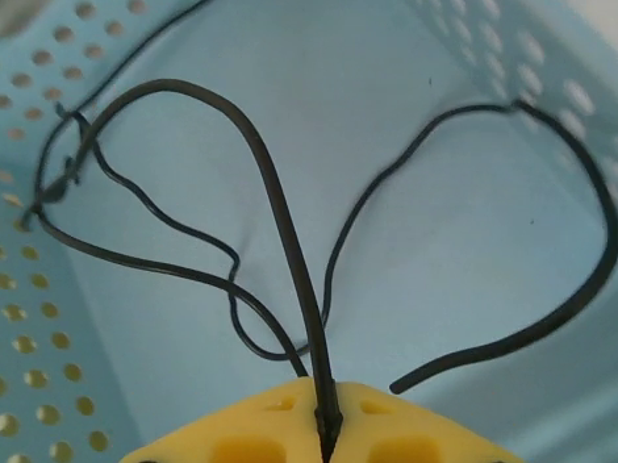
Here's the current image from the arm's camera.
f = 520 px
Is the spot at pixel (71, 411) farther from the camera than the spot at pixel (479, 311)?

yes

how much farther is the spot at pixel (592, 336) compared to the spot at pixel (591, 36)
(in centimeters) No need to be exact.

Roughly 6 cm.

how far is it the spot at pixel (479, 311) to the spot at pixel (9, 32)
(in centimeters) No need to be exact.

I'd say 21 cm.

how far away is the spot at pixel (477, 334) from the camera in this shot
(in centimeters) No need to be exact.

The depth is 17 cm.

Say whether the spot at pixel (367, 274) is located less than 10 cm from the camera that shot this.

no

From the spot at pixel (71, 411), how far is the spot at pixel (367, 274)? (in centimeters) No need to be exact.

About 13 cm.

